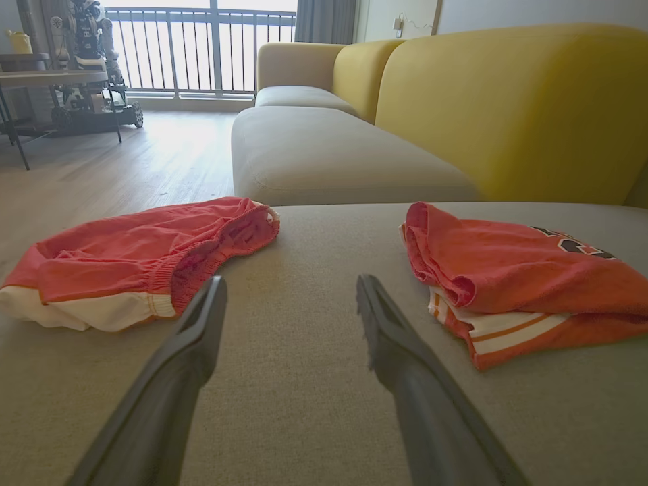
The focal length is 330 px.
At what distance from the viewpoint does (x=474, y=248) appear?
1.125 ft

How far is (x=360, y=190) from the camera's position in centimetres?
74.6

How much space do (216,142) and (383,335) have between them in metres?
2.615

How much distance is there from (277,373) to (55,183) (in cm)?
186.3

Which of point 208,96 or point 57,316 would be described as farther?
point 208,96

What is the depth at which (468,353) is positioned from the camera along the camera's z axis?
0.878 ft

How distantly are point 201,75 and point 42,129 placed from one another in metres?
1.916

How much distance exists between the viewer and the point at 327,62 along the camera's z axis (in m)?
2.739

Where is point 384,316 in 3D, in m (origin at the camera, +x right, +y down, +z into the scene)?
(0.016, 0.019, 0.088)

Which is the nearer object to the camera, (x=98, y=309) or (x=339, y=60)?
(x=98, y=309)

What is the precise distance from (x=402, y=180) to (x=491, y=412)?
2.015 feet

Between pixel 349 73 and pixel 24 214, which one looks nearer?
pixel 24 214

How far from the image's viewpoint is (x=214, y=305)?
0.285ft

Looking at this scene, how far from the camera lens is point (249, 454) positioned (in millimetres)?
188

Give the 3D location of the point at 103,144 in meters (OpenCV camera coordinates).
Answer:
(-1.541, -0.699, 2.172)

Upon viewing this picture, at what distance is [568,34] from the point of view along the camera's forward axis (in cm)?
70.1

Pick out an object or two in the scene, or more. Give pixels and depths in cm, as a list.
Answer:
- balcony railing [202,47]: 355.2 cm
- yellow backrest [532,115]: 74.9 cm
- thin-legged table [34,77]: 161.6 cm

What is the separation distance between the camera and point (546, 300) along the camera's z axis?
0.285m
